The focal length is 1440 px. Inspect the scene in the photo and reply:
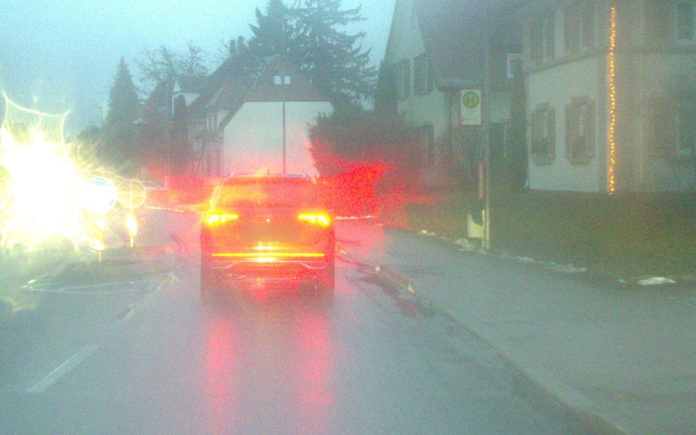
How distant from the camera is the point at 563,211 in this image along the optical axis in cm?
2272

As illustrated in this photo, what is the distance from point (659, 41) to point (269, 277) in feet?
66.8

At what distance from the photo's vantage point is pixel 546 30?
4277cm

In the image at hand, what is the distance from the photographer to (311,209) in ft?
60.5

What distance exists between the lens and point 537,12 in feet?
143

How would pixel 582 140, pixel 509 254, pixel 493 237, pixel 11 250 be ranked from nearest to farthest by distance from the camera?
pixel 11 250 < pixel 509 254 < pixel 493 237 < pixel 582 140

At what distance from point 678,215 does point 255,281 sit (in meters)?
5.60

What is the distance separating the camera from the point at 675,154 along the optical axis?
3618 centimetres

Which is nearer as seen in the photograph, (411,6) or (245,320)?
(245,320)

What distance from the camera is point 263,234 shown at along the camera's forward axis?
18451 millimetres

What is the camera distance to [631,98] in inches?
1415

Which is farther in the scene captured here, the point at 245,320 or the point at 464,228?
the point at 464,228

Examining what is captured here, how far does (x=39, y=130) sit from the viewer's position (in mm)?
23442

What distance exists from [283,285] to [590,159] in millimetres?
21517

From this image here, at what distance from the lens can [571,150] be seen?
40.2 meters

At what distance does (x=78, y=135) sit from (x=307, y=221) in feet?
21.5

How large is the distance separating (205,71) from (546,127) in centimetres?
2074

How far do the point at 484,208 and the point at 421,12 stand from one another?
32250 millimetres

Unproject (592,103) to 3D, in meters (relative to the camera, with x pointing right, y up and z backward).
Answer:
(6.59, 3.06, -38.86)

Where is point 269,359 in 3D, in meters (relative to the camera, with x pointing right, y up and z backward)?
(-1.00, -1.79, -18.39)

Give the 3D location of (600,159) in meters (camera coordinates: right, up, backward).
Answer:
(6.57, 1.49, -37.38)

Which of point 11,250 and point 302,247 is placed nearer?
point 302,247

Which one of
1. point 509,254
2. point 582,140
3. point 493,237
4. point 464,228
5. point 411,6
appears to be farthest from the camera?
point 411,6
